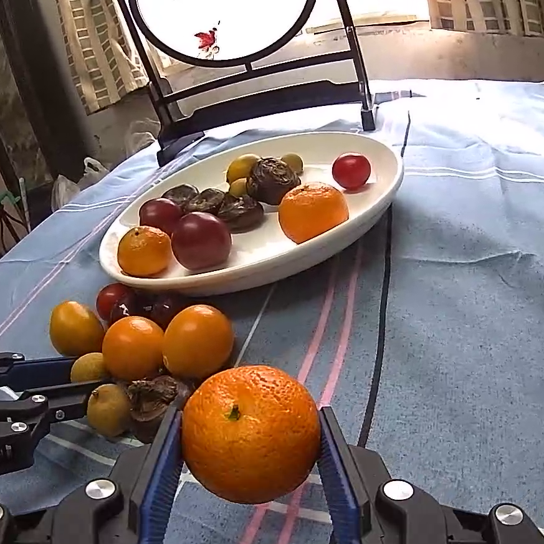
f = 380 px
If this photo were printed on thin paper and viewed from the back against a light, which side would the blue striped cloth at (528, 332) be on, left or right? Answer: left
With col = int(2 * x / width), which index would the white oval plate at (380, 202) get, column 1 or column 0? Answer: column 1
